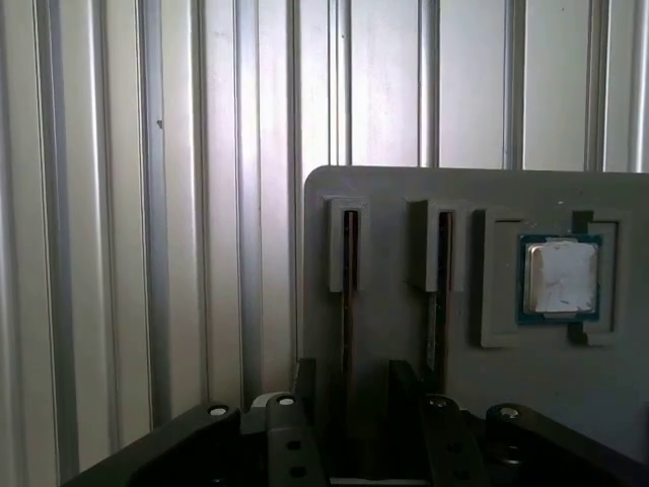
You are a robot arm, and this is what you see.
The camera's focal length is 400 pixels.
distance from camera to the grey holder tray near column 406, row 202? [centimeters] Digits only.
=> 16.6
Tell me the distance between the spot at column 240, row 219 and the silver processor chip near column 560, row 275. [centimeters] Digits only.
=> 13.5
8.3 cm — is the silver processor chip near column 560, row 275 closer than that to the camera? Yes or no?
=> No
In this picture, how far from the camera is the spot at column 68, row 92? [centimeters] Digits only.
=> 16.4
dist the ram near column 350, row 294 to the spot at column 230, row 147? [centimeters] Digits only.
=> 8.0
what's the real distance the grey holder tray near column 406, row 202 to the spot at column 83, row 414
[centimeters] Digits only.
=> 16.6
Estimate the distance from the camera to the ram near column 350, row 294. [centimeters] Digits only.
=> 15.8
